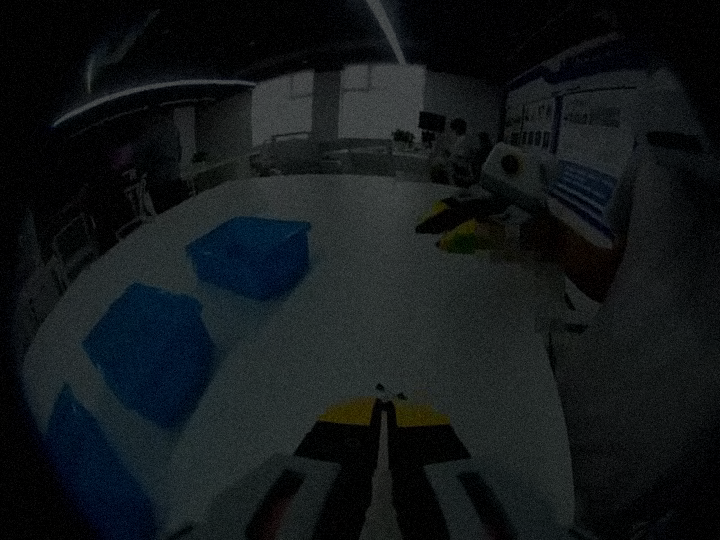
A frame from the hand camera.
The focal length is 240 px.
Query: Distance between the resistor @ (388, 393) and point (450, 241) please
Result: 133 mm.
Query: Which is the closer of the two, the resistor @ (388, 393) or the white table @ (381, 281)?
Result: The resistor.
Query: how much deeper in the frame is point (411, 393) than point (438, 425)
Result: 102 mm.
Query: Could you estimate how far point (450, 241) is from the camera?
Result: 186 mm.
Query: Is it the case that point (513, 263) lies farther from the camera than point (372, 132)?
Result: Nope.
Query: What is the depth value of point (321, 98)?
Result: 3288 mm.
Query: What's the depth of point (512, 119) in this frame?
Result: 2389 mm.
